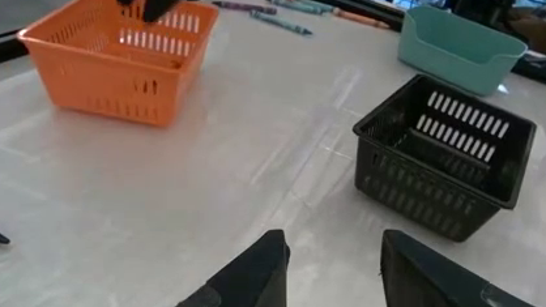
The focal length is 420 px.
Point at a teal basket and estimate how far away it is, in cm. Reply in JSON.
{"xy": [461, 60], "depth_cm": 51.7}
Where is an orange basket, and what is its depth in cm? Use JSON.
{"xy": [118, 64], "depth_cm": 29.3}
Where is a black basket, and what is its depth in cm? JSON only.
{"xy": [443, 145], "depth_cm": 39.8}
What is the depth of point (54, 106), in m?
0.33
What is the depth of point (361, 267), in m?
0.26
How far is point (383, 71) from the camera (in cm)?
53.5
